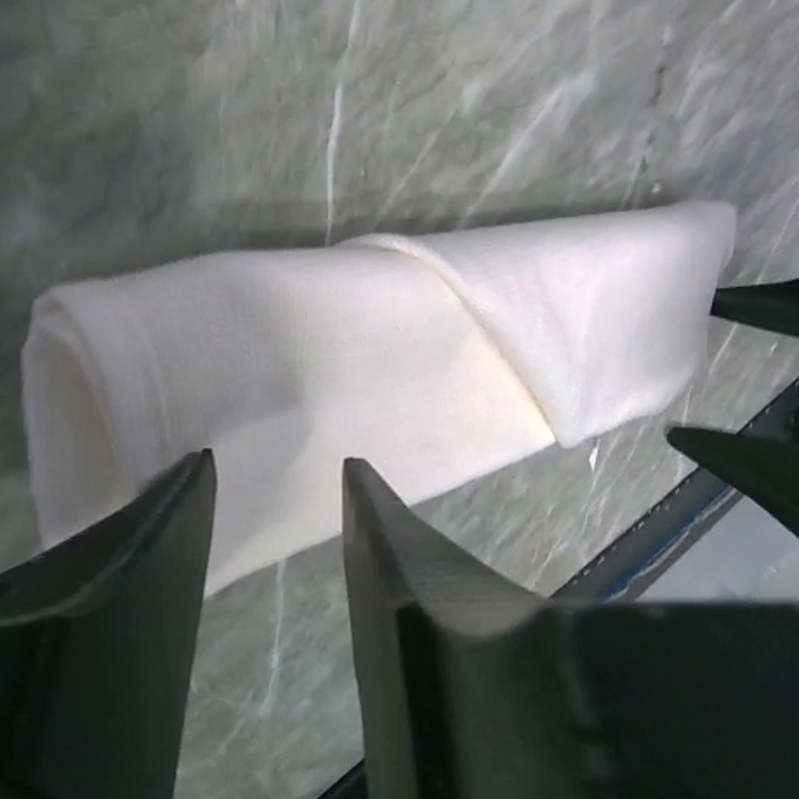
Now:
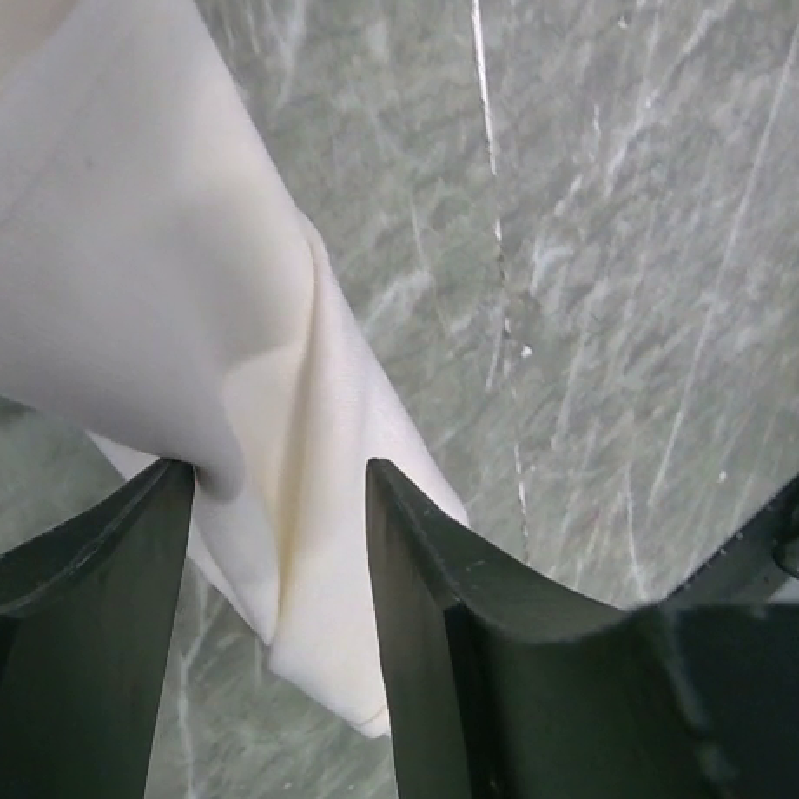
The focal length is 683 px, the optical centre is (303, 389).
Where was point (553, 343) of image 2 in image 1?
[680, 180]
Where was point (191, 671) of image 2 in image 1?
hidden
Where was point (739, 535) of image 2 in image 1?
[766, 410]
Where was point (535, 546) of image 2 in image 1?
hidden
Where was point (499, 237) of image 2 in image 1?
[666, 41]
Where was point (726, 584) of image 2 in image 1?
hidden
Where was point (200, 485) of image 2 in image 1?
moved
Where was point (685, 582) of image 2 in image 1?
hidden
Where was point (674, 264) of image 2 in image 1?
out of view
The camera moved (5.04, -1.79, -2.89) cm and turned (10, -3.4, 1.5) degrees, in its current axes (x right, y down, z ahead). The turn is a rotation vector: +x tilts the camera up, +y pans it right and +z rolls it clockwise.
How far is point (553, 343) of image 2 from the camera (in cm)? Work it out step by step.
In image 1: (680, 180)
Lens distortion: small
With the camera's turn undone = (680, 180) rotated by (-10, 3.4, -1.5) degrees = (715, 290)
Shift in x = 715 - 553 = 162 px
Pixels from centre = 715 - 303 = 412 px
Depth = (focal length * move right - pixels from centre * move ahead) / shift = (683 * 5.04 - 412 * (-2.89)) / 162 = (3442.32 - (-1190.68)) / 162 = 4633 / 162 = 28.6 cm
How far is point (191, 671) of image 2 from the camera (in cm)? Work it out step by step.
In image 1: hidden, so can't triangulate
Depth ≈ 23.5 cm
